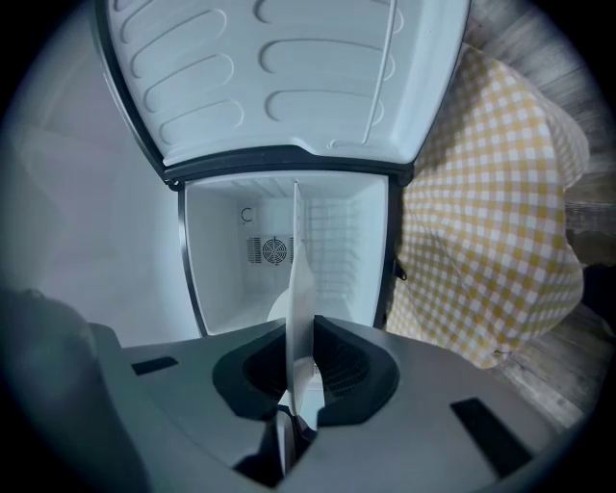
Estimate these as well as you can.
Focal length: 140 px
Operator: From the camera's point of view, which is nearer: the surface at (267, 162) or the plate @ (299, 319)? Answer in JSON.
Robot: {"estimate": "plate @ (299, 319)"}
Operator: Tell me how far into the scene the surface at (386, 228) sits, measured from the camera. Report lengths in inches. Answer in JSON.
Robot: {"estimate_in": 10.2}
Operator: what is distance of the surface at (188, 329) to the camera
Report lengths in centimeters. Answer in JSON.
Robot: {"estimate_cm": 124.9}
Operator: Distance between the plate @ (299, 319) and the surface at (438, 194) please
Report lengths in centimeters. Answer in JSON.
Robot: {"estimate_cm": 25.0}
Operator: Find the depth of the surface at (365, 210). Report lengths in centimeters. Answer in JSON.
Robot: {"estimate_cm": 33.9}
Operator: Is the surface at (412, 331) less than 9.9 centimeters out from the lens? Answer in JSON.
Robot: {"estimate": false}
